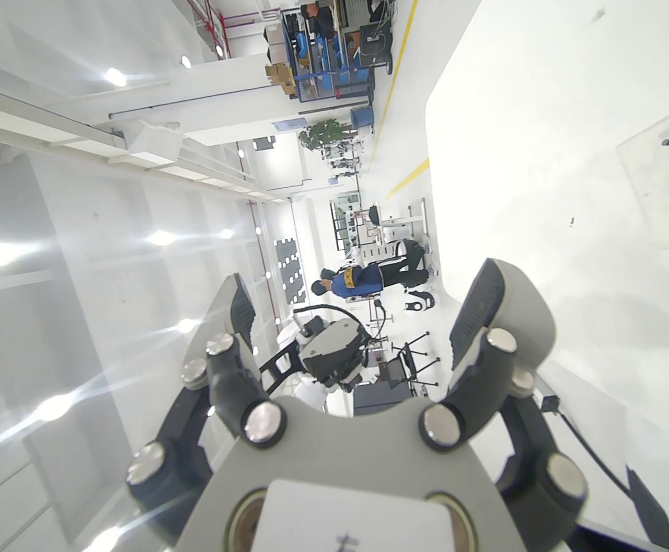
Of the surface at x=79, y=156 and the surface at x=439, y=363, the more remote from the camera is the surface at x=79, y=156.
Depth-wise, of the surface at x=339, y=52 and the surface at x=257, y=22, the nearer is the surface at x=339, y=52.
The surface at x=339, y=52 and the surface at x=257, y=22 are 357 cm apart.
The range from the camera to the surface at x=268, y=182 is 747 cm.
A straight line from the surface at x=335, y=81 to the surface at x=79, y=156 would be 488 cm long.
Looking through the camera, the surface at x=335, y=81 is about 445 cm away.
Along the camera's viewing axis, the surface at x=169, y=223 is 532 cm out.
